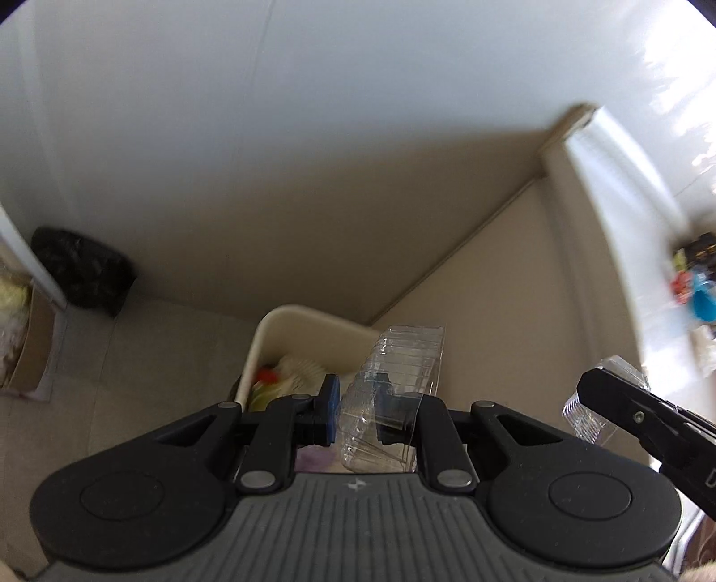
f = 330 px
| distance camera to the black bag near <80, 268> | 49cm |
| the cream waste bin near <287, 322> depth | 37cm |
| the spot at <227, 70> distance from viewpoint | 24cm |
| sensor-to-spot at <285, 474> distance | 6cm |
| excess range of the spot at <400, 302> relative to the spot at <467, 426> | 51cm |
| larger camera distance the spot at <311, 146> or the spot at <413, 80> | the spot at <311, 146> |
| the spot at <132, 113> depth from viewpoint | 27cm |
